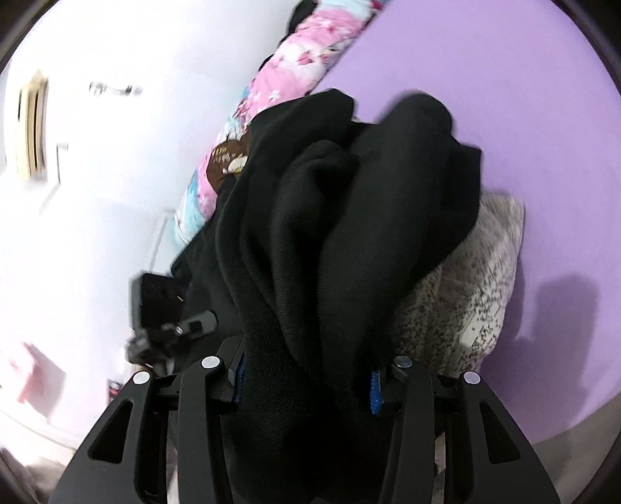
The depth of point (x=296, y=71) is 74.9 centimeters.
Point (x=169, y=110) has a depth from the camera of 110.1 centimeters.
Point (x=271, y=89) lies at roughly 85.7 centimeters from the camera.
Point (x=176, y=242) appears at a camera distance of 160.1 centimeters.
Point (x=389, y=302) sits 9.0 centimeters from the camera.
